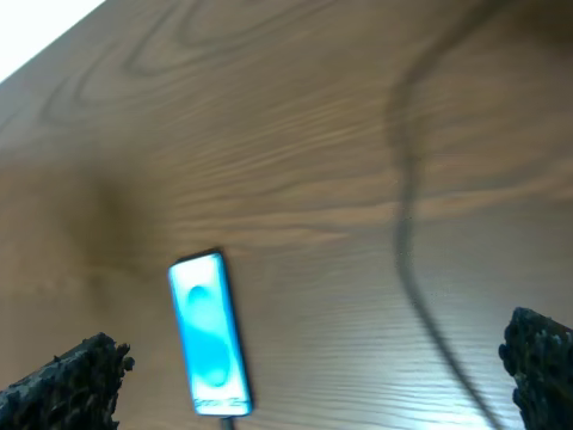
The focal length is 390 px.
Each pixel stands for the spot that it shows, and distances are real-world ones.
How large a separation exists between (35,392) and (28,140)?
2.133ft

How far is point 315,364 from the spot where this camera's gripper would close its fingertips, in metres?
0.257

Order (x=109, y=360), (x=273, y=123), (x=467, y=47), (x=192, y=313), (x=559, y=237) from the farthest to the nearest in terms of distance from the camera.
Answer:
(x=192, y=313), (x=273, y=123), (x=467, y=47), (x=559, y=237), (x=109, y=360)

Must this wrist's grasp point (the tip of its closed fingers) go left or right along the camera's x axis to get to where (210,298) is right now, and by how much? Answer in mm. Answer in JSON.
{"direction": "left", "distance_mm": 77}

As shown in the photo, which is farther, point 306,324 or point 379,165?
point 306,324

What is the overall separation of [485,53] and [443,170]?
0.277ft

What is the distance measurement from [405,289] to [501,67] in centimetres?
17.0

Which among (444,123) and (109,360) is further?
(444,123)

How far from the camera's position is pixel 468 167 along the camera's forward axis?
26.9 centimetres

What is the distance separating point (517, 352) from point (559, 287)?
0.642ft

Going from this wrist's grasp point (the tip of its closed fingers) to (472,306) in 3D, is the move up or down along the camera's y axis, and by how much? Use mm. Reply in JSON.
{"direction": "down", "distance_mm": 30}

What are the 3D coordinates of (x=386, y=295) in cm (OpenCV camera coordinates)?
(7.8, 6.3, 30.0)

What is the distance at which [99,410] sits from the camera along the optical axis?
0.089 metres

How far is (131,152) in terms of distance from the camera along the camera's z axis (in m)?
0.464

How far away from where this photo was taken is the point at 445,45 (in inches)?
10.89

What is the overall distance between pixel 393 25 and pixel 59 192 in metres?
0.490

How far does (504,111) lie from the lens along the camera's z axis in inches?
10.10

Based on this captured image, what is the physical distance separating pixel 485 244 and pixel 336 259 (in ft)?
0.375

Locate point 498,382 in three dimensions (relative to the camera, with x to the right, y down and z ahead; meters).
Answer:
(0.144, 0.114, 0.258)

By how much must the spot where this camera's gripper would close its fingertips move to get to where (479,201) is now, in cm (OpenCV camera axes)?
(13.2, -4.4, 17.0)

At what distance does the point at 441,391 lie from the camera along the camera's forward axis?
0.278 m

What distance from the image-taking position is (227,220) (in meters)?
0.386

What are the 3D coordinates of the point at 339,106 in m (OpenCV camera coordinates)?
(0.044, -0.090, 0.321)

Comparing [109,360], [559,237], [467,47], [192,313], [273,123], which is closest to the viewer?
[109,360]

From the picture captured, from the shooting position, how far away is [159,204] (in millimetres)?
438

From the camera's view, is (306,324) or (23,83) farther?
(23,83)

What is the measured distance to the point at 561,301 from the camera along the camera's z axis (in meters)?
0.239
